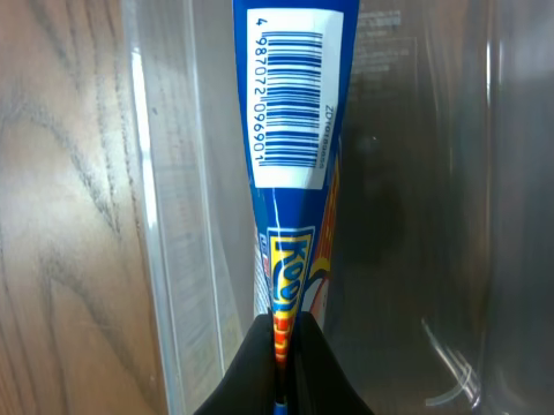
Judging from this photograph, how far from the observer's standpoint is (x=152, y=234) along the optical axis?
21.0cm

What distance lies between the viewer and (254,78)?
0.254 ft

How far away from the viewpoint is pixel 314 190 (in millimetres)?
80

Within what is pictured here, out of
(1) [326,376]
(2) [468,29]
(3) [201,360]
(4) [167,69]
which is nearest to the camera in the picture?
(1) [326,376]

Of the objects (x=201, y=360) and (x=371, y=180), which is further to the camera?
(x=201, y=360)

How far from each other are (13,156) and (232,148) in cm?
12.9

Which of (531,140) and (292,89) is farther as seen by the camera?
(531,140)

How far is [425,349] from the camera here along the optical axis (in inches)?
7.78

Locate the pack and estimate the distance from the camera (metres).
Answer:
(293,115), 0.078 metres

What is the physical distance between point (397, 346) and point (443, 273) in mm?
47

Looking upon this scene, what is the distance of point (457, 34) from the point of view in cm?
17.0

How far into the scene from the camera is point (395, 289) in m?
0.194

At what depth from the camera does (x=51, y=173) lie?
0.698 ft

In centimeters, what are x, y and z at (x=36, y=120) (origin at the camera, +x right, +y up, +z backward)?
(-13.3, 4.8, -20.9)

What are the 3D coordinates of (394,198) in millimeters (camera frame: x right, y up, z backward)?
(59, 4, -187)

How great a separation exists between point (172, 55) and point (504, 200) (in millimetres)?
180

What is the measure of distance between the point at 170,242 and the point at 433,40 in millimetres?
168

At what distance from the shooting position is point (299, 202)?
0.259ft
